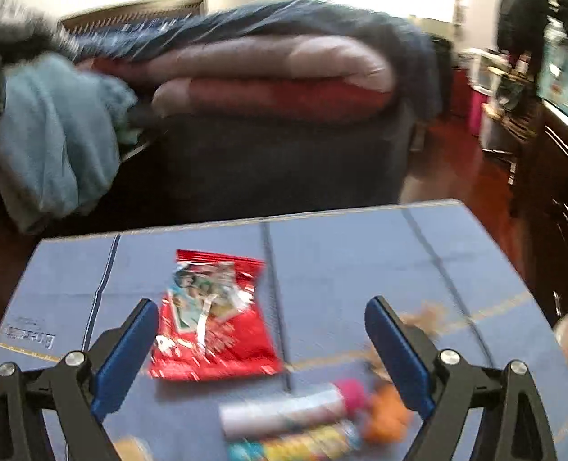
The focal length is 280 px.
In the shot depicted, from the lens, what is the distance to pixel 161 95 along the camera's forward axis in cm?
56.8

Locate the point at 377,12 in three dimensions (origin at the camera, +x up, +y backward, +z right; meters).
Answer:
(0.360, -0.336, 0.165)

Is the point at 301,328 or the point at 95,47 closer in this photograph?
the point at 301,328

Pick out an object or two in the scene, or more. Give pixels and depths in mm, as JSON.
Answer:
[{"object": "wad", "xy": [420, 314], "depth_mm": 206}, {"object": "orange scrap", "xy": [387, 418], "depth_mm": 127}, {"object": "red packet", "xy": [213, 317], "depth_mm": 189}, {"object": "tube", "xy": [290, 409], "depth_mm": 137}]

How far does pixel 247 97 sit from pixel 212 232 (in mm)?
329

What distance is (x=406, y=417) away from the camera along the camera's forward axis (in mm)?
133

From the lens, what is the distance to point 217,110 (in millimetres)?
528

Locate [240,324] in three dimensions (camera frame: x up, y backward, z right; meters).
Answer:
(-0.068, -0.189, -0.031)

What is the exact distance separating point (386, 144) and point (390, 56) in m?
0.156

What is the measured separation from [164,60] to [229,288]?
617mm

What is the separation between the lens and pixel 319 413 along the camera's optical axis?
0.450ft

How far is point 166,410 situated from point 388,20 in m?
0.559

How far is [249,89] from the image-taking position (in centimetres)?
48.2

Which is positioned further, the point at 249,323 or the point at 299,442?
the point at 249,323

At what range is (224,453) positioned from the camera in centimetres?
13.0

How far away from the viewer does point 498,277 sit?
0.229m

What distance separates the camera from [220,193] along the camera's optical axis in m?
0.656

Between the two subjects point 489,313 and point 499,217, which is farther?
point 499,217
